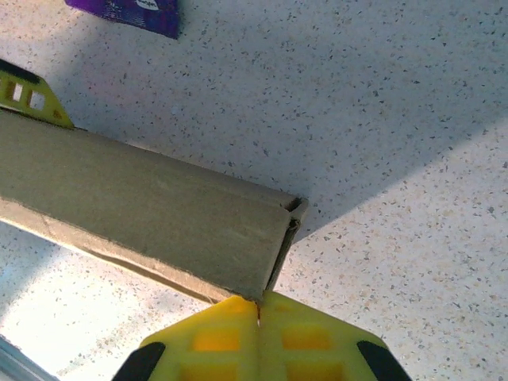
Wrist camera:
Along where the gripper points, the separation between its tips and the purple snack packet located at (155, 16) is 10 inches.
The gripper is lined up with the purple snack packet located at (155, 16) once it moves 4 inches to the left and 4 inches up.
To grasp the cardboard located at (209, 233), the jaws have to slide left.
